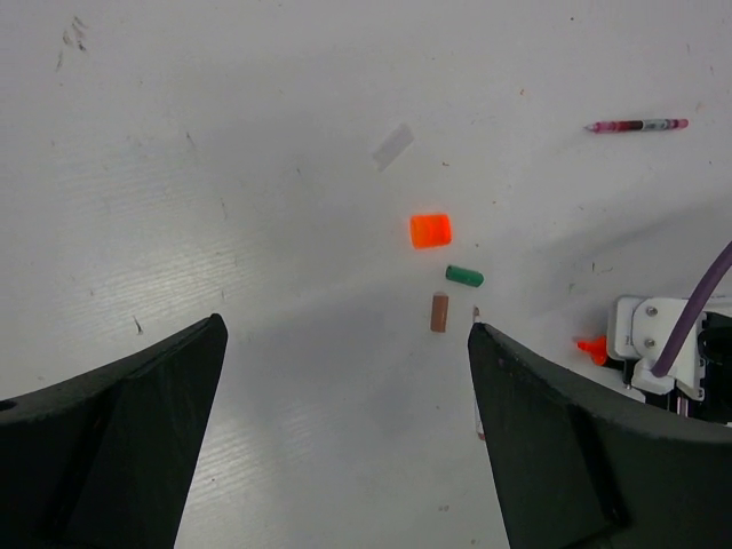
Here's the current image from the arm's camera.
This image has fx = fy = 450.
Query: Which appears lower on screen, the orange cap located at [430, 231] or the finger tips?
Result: the finger tips
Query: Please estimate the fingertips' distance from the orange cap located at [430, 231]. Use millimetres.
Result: about 245 millimetres
